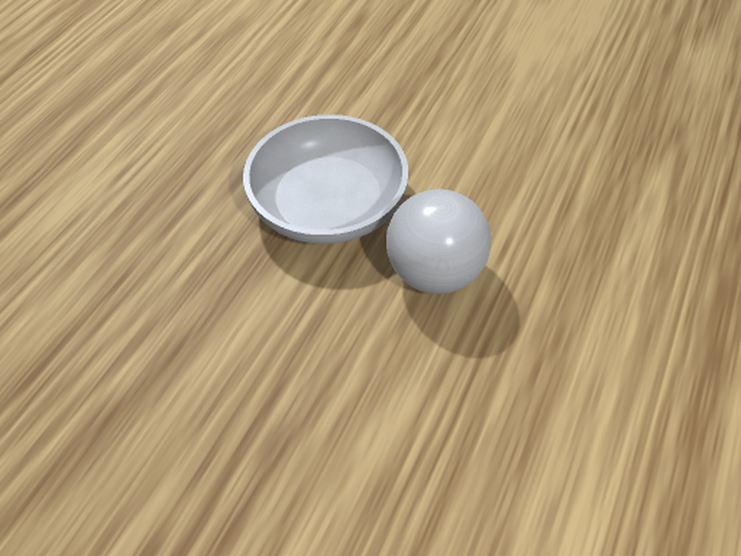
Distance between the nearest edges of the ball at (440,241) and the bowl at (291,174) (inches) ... 0.3 in
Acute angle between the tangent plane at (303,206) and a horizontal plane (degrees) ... 0 deg
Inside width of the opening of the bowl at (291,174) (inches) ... 3.6 in
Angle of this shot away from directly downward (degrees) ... 35 deg
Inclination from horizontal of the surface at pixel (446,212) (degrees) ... 7 deg
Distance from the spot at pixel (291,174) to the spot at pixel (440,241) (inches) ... 5.2 in
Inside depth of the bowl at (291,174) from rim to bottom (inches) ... 0.8 in
